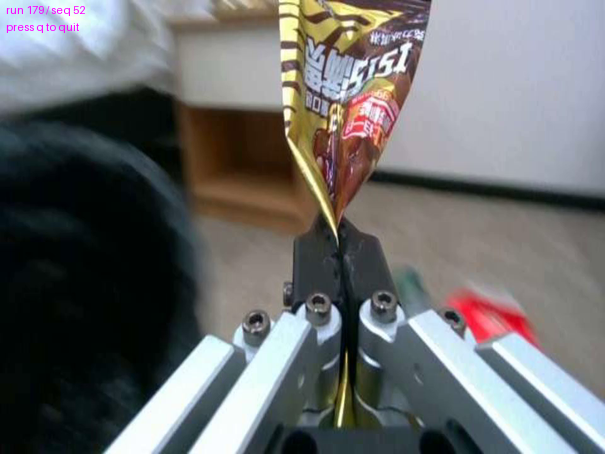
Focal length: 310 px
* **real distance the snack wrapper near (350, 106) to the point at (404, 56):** 1.1 inches
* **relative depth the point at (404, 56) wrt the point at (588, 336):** -16.7 inches
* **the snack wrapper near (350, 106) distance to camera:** 5.4 inches
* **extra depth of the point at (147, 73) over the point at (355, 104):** 26.5 inches
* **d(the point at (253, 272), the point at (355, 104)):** 25.3 inches
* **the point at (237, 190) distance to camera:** 37.4 inches
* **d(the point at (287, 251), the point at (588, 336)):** 24.8 inches
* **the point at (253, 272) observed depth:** 29.5 inches
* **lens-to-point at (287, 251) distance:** 31.9 inches
